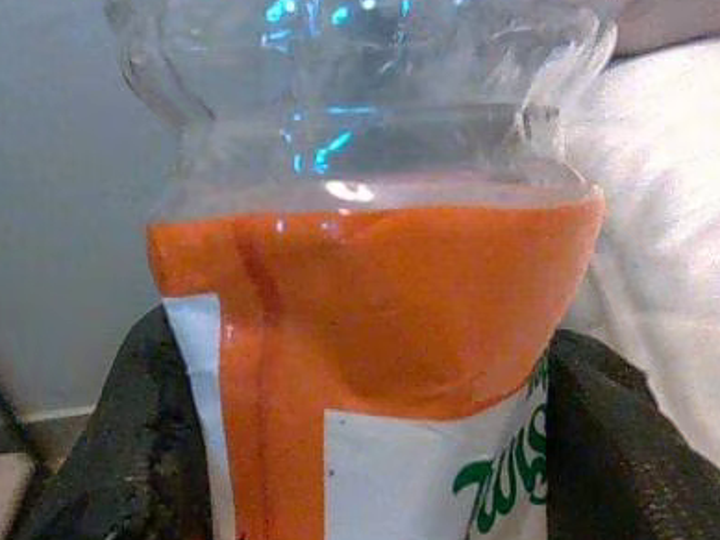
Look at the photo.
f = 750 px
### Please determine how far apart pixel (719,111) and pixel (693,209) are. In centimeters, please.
9.9 centimetres

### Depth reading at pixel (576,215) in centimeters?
6.7 centimetres

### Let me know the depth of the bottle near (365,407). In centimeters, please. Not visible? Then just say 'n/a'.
6.3 centimetres

